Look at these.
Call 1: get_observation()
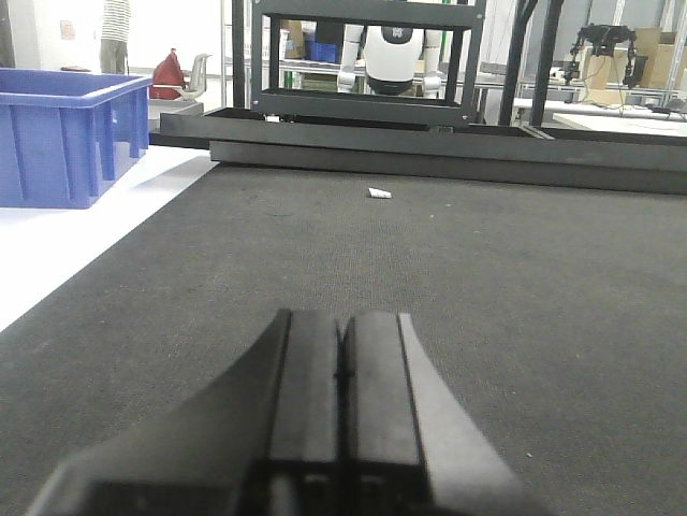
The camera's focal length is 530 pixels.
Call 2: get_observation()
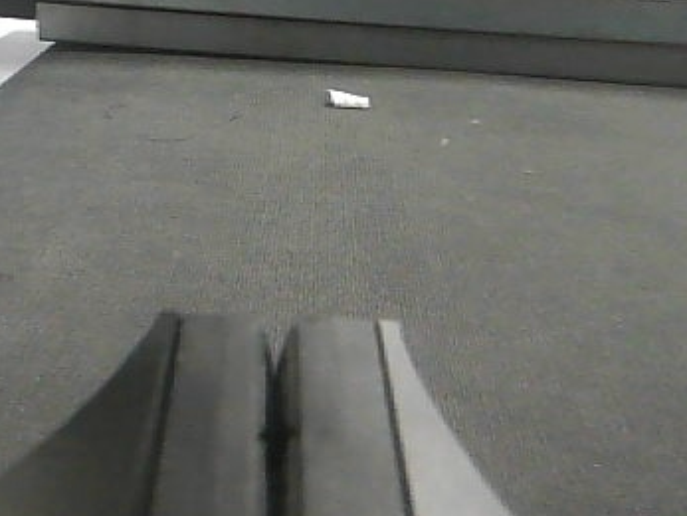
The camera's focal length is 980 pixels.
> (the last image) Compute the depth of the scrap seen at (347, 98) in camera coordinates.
Roughly 31.5 inches from the viewpoint.
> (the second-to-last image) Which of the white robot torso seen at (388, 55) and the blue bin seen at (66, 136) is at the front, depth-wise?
The blue bin is nearer the lens.
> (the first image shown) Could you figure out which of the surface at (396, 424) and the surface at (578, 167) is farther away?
My answer is the surface at (578, 167).
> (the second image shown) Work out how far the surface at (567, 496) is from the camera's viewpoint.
Roughly 14.3 inches.
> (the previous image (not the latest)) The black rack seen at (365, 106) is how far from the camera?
Approximately 61.1 inches.
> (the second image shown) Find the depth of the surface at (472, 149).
The depth is 28.5 inches.
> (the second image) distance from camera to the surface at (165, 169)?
That's 25.1 inches.
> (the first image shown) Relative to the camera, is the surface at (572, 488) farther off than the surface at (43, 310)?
no
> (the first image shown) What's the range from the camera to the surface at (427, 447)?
Around 3.0 inches.
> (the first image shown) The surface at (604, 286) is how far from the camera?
Somewhere near 21.2 inches.
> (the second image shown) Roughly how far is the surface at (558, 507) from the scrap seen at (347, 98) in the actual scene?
About 19.6 inches apart.
